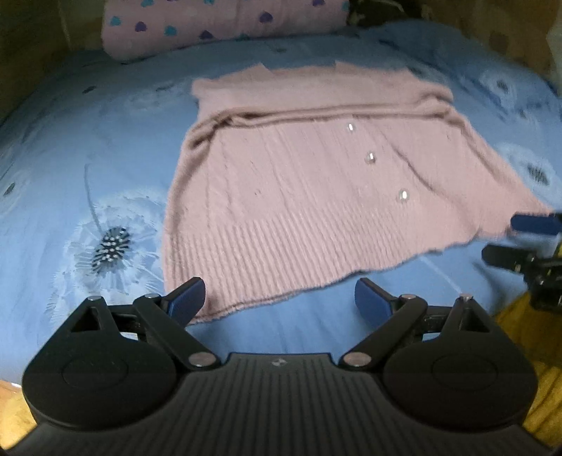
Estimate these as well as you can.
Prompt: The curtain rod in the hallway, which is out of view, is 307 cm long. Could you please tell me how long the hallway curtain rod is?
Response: The hallway curtain rod is 307 cm long.

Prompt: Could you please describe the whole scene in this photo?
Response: A pink knitted garment is laid out on a blue sheet printed with dandelion-like flowers. Black gripper parts with blue tips reach in from the bottom of the view, and another similar gripper is visible at the right edge. A pink item with colored spots lies at the top.

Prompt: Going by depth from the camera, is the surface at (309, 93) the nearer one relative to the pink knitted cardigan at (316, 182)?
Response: Nope

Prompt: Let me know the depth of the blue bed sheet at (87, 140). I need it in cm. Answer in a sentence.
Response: The blue bed sheet at (87, 140) sits about 36.8 cm away.

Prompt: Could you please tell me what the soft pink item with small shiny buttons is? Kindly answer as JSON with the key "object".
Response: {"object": "knitted garment"}

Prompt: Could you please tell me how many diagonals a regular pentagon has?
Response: A regular pentagon has five diagonals.

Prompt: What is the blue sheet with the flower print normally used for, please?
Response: Covering a bed.

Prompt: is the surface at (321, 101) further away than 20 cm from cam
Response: Yep

